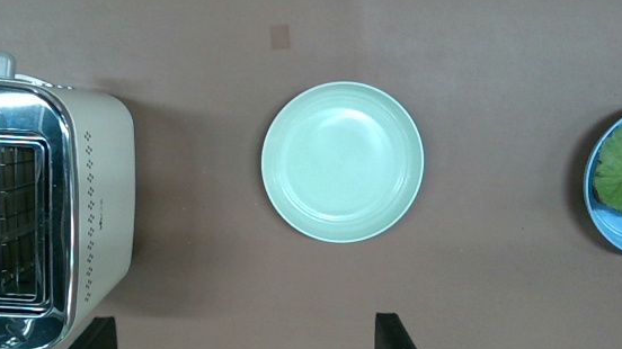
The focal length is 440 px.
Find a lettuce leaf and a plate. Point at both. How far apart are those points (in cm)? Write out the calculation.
Lettuce leaf: at (614, 169), depth ≈ 52.8 cm
Plate: at (341, 166), depth ≈ 55.2 cm
Offset across the image ≈ 33.0 cm
Depth offset = 55.2 − 52.8 = 2.4 cm
Straight-line distance = √(offset across the image² + depth offset²) = √(33.0² + 2.4²) = 33.1 cm
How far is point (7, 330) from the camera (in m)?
0.40
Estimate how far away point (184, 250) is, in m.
0.57
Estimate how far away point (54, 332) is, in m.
0.40
